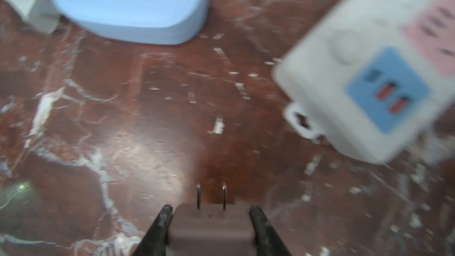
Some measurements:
Robot, how far are your fingertips from the brown plug located at <212, 227>? Roughly is fine. Say it as you would aloud. Two centimetres
